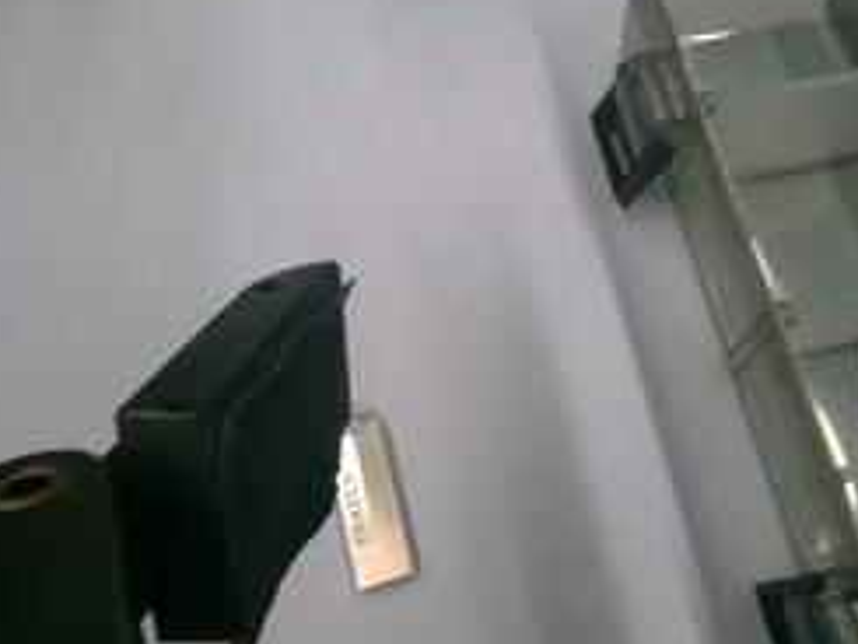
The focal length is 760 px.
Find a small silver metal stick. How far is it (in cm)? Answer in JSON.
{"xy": [376, 505], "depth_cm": 16.5}
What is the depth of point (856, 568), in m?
0.126
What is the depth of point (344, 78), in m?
0.210
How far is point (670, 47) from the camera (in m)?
0.166
